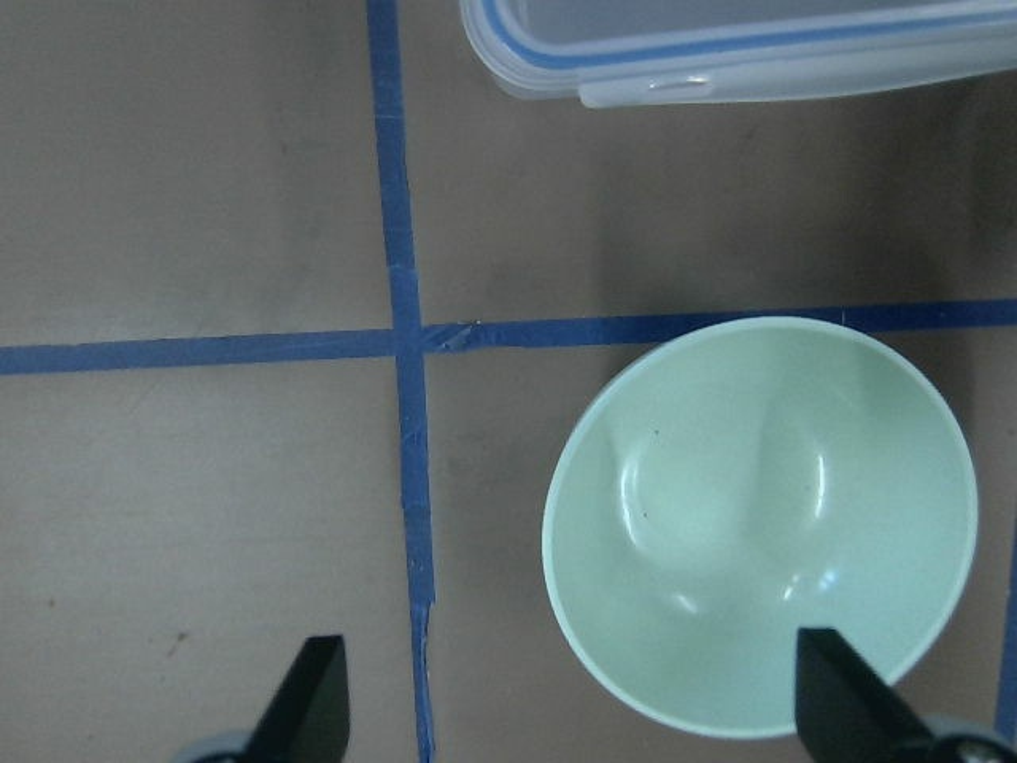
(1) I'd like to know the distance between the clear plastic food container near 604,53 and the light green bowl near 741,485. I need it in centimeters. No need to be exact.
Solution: approx. 17 centimeters
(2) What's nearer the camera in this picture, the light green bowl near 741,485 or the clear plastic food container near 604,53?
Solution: the clear plastic food container
